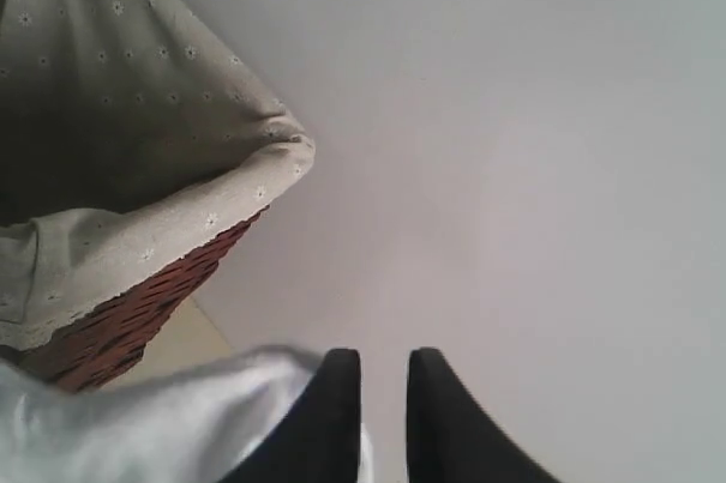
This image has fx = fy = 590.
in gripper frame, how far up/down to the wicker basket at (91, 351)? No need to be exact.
For the arm to point straight at the wicker basket at (91, 351), its up/down shift in the gripper's frame is 169 mm down.

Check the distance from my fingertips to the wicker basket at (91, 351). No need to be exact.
The gap between the jaw tips and the wicker basket is about 396 mm.

